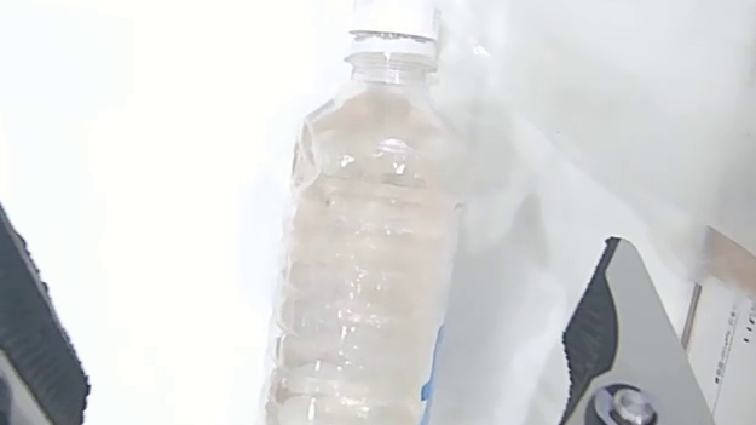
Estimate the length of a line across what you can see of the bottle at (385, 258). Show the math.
Physical size ≈ 5.7 cm
Edges: (284, 244), (452, 268)
Size in pixels = √((452 - 284)² + (268 - 244)²) = 170 px
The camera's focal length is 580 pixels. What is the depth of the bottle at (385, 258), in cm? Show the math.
Distance = focal length × physical size / size in pixels = 580 × 5.7 / 170 = 19.4 cm
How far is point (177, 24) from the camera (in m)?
0.23
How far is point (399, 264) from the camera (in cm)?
18.8
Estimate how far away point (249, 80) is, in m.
0.23
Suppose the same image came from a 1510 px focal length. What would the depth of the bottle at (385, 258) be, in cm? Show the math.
Distance = focal length × physical size / size in pixels = 1510 × 5.7 / 170 = 50.6 cm
